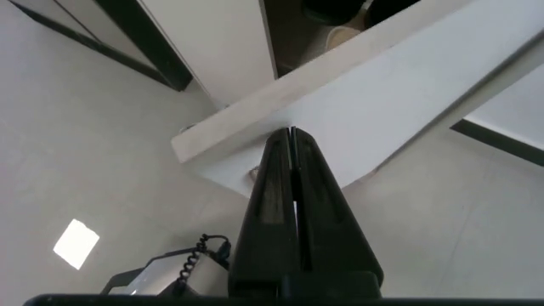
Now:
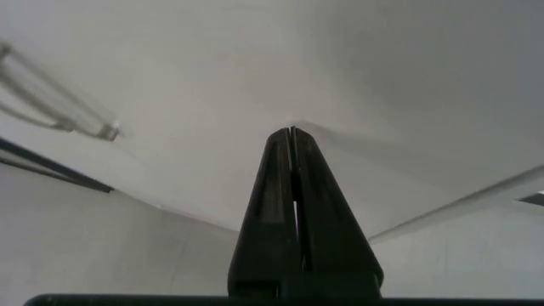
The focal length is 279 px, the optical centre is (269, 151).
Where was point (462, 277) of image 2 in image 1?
[484, 220]
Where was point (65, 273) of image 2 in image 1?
[141, 147]
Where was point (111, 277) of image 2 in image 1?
[177, 157]
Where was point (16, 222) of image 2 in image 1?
[104, 100]
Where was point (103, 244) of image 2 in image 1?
[172, 130]
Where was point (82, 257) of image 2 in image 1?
[155, 137]
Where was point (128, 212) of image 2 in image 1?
[196, 109]
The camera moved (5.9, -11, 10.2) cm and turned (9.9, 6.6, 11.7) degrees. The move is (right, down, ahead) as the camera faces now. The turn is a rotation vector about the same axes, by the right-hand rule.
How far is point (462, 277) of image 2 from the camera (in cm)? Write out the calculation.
Same point in image 1: (484, 220)
Lens distortion: small
Without the rotation = (484, 220) rotated by (-9.9, -6.6, -11.7) degrees = (458, 224)
Disparity in y = 224 - 277 = -53 px
Pixels from centre = 224 - 151 = 73 px
Depth = (focal length · move down - pixels from centre · move ahead) / disparity = (279 · (-11) - 73 · 10.2) / (-53) = (-3069 - 744.6) / (-53) = -3813.6 / (-53) = 72.0 cm
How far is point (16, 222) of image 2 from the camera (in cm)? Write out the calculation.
Same point in image 1: (104, 100)
Lens distortion: small
Without the rotation = (104, 100) rotated by (-9.9, -6.6, -11.7) degrees = (56, 187)
Disparity in x = 56 - 16 = 40 px
Pixels from centre = 56 - 269 = -213 px
Depth = (focal length · move right - pixels from centre · move ahead) / disparity = (279 · 5.9 - (-213) · 10.2) / 40 = (1646.1 - (-2172.6)) / 40 = 3818.7 / 40 = 95.5 cm
